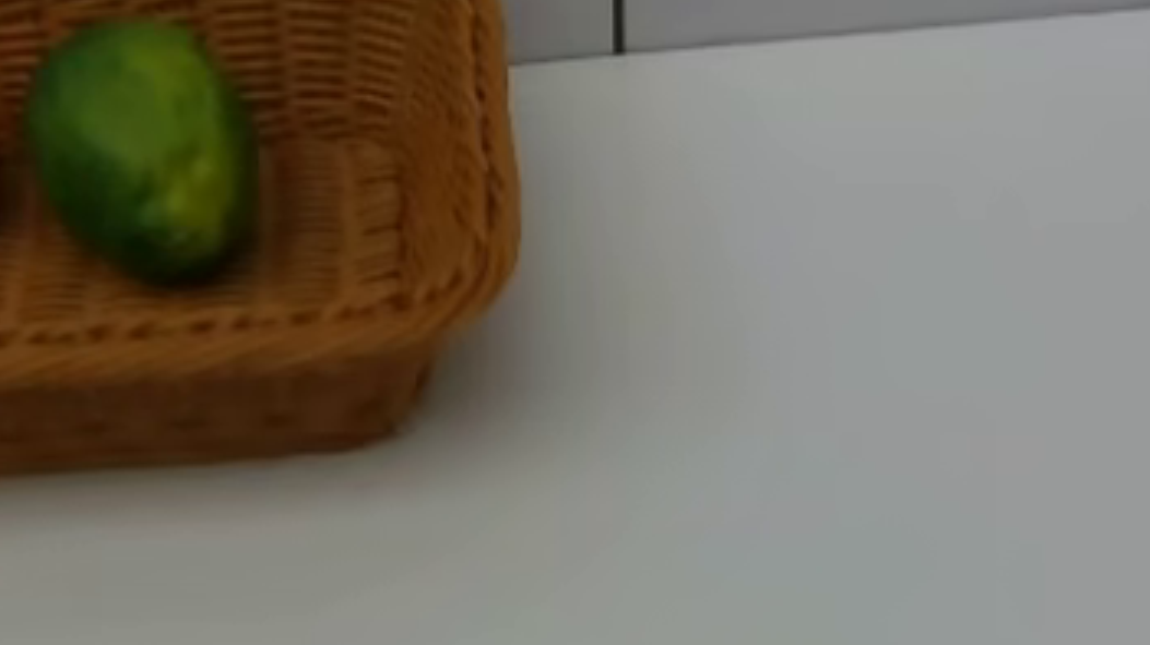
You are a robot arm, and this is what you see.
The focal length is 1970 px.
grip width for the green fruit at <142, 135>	63 millimeters.
